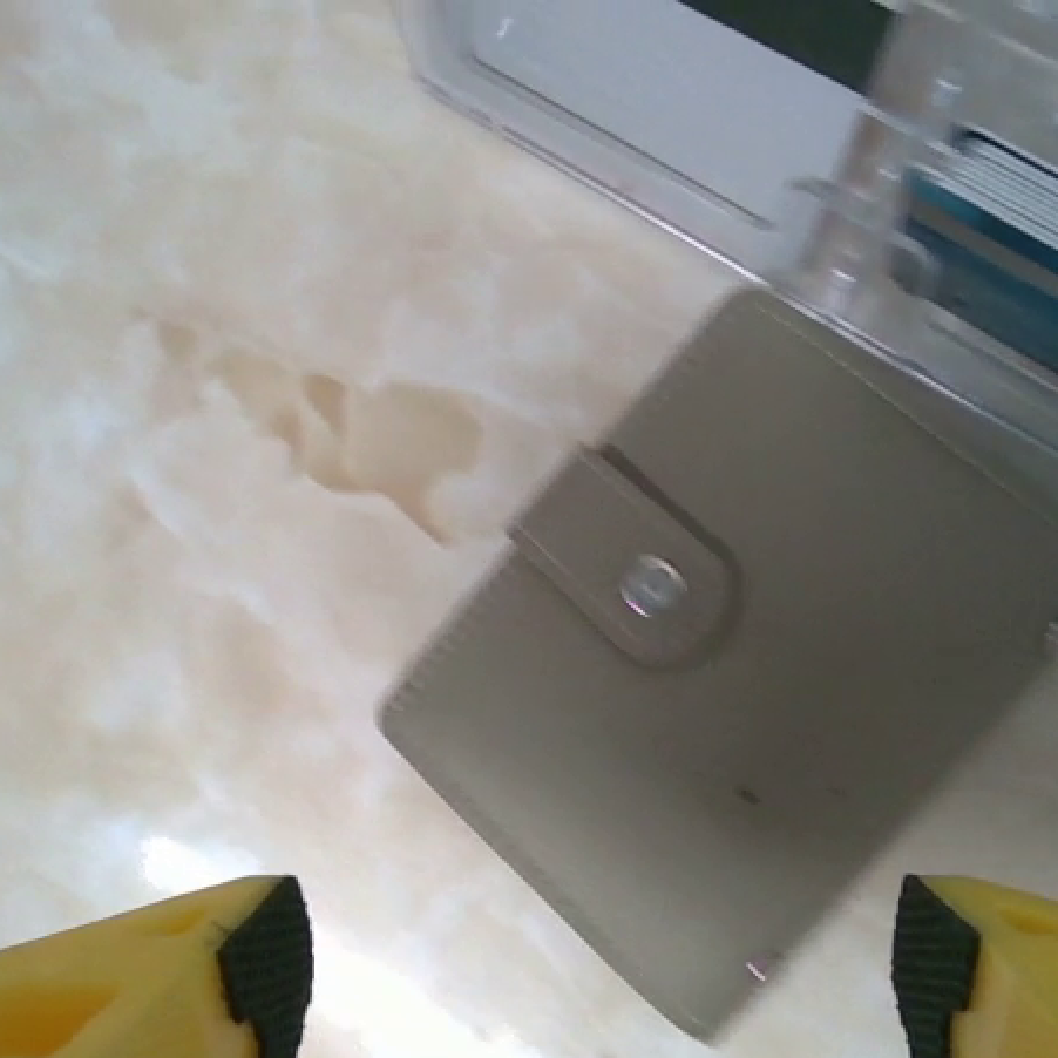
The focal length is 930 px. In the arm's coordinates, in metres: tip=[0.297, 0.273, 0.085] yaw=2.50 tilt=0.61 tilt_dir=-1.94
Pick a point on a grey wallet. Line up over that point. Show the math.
Grey wallet: at (787, 634)
Spot straight below the gripper: (675, 822)
Gap right in the image ≈ 0.021 m
Gap up in the image ≈ 0.034 m
Image right, in the arm's axes = (cos(yaw), sin(yaw)) = (cos(2.50), sin(2.50)) = (-0.801, 0.598)
Image up, in the arm's axes = (-sin(yaw), cos(yaw)) = (-0.598, -0.801)
Move = gap right · image right + gap up · image up = 0.021 · (-0.801, 0.598) + 0.034 · (-0.598, -0.801) = (-0.037, -0.015) m
Target = tip + move = (0.297, 0.273) + (-0.037, -0.015) = (0.260, 0.258) m
Distance to move = √((-0.037)² + (-0.015)²) = 0.040 m
Lined up before the move (within 0.02 m)? 0.040 ≥ 0.02, so no
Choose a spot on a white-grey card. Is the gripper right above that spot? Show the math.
White-grey card: at (646, 106)
Spot straight below the gripper: (675, 822)
Gap right in the image ≈ -0.001 m
Gap up in the image ≈ 0.124 m
Image right, in the arm's axes = (cos(yaw), sin(yaw)) = (cos(2.50), sin(2.50)) = (-0.801, 0.598)
Image up, in the arm's axes = (-sin(yaw), cos(yaw)) = (-0.598, -0.801)
Move = gap right · image right + gap up · image up = -0.001 · (-0.801, 0.598) + 0.124 · (-0.598, -0.801) = (-0.073, -0.100) m
Target = tip + move = (0.297, 0.273) + (-0.073, -0.100) = (0.224, 0.173) m
Distance to move = √((-0.073)² + (-0.100)²) = 0.124 m
Lined up (within 0.02 m)? 0.124 ≥ 0.02, so no
